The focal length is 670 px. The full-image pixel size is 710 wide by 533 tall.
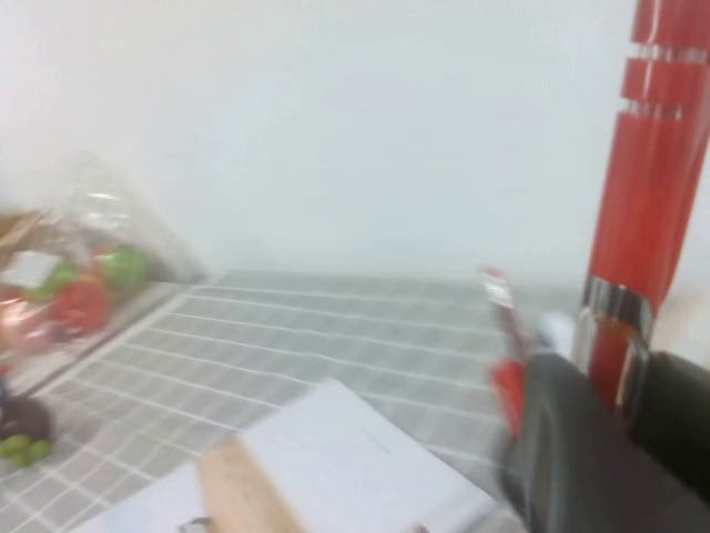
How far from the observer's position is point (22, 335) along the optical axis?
38.89 inches

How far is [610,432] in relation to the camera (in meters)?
0.08

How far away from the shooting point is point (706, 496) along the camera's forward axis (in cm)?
9.2

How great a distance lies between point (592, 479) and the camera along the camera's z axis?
0.07 meters

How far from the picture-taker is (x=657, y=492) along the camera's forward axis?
6.6cm

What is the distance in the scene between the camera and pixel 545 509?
0.208ft

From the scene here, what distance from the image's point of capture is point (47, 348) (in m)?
0.99

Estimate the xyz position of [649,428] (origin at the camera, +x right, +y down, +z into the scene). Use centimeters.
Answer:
(4.8, 2.5, 10.8)

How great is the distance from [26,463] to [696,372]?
2.400ft

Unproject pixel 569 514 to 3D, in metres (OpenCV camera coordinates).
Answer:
(0.020, 0.022, 0.062)

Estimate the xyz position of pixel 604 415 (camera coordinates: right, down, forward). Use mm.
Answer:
(34, 19, 89)

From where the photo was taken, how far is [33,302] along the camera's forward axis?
999 mm

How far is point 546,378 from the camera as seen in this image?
0.10 meters
